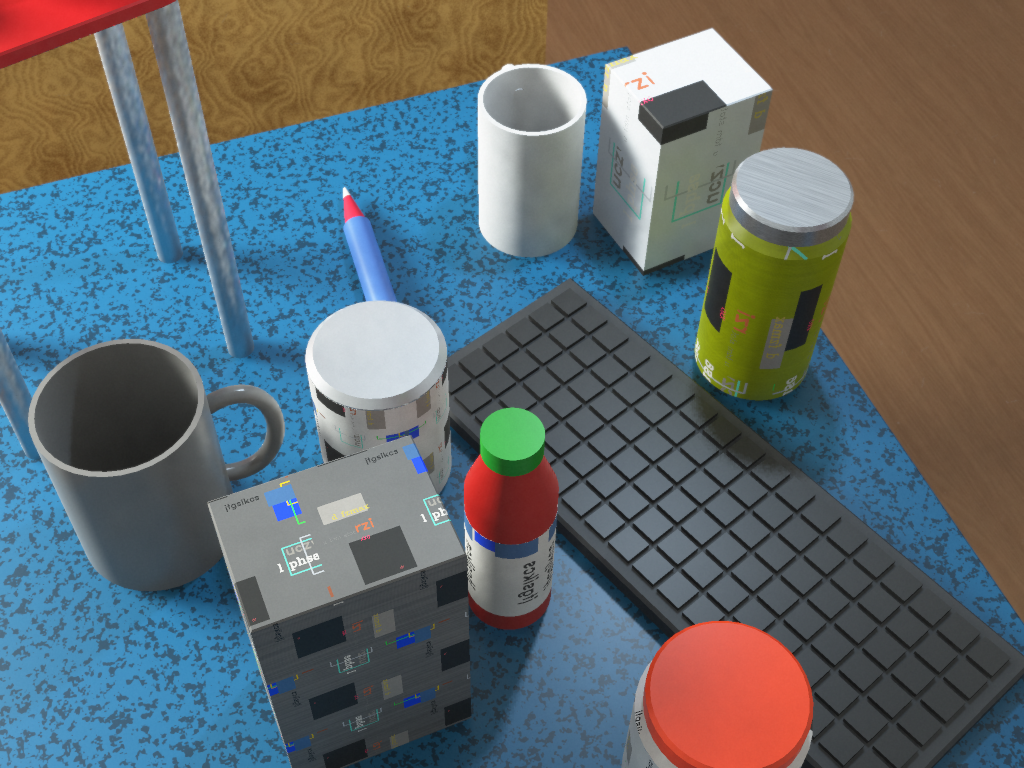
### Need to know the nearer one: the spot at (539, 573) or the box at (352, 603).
The box at (352, 603).

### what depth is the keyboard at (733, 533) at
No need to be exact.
About 732 mm.

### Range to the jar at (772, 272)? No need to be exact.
About 714 mm.

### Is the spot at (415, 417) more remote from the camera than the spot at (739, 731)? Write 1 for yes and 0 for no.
1

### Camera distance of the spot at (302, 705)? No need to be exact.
About 593 mm.

